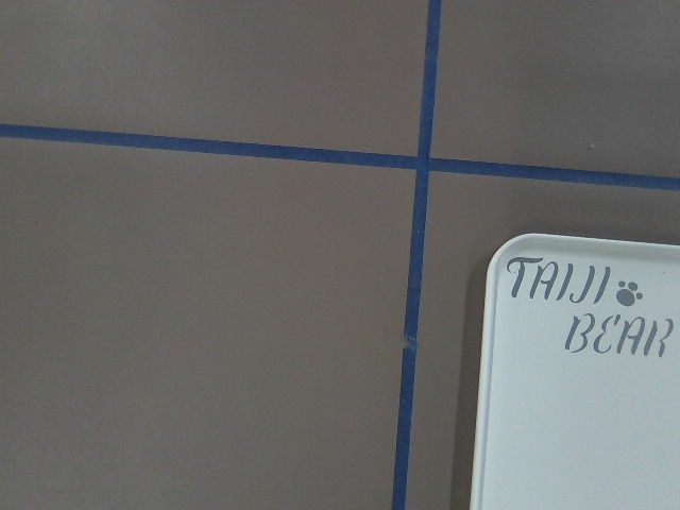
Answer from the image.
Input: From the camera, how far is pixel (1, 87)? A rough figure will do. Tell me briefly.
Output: The distance between the lens and pixel (1, 87) is 37 centimeters.
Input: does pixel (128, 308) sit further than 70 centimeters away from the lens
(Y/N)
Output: N.
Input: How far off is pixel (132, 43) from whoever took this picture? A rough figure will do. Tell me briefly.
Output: Pixel (132, 43) lies at roughly 38 centimeters from the camera.
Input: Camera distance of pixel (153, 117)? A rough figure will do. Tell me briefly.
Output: Measured from the camera, pixel (153, 117) is 37 centimeters away.
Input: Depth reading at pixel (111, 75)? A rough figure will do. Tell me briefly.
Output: From where the picture was taken, pixel (111, 75) is about 38 centimeters away.
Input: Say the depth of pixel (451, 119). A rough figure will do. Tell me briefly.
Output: From the viewpoint of this photo, pixel (451, 119) is 38 centimeters away.
